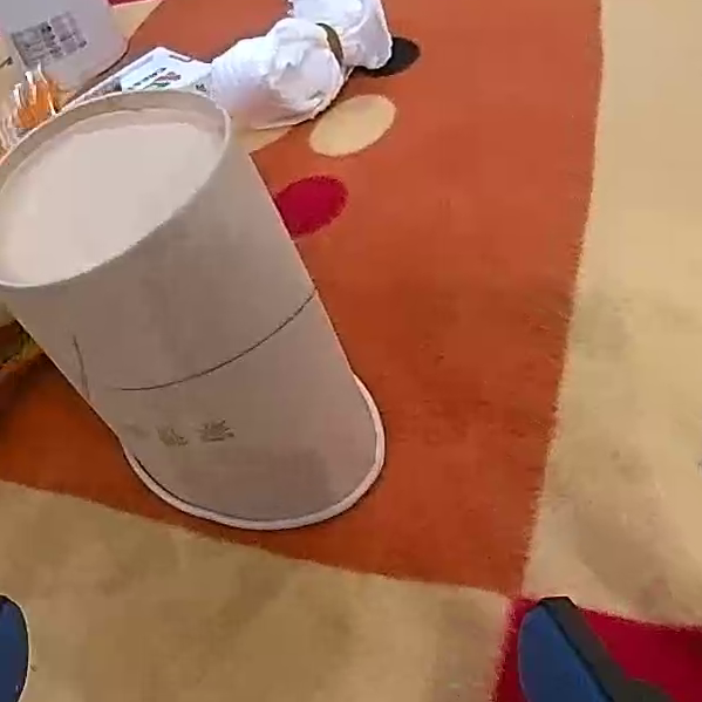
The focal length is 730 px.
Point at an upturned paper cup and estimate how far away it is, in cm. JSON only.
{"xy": [170, 311], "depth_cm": 11.8}
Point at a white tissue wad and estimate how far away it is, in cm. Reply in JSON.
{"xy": [298, 54], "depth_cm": 23.6}
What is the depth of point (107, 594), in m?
0.173
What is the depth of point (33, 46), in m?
0.343
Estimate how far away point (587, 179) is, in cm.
20.3
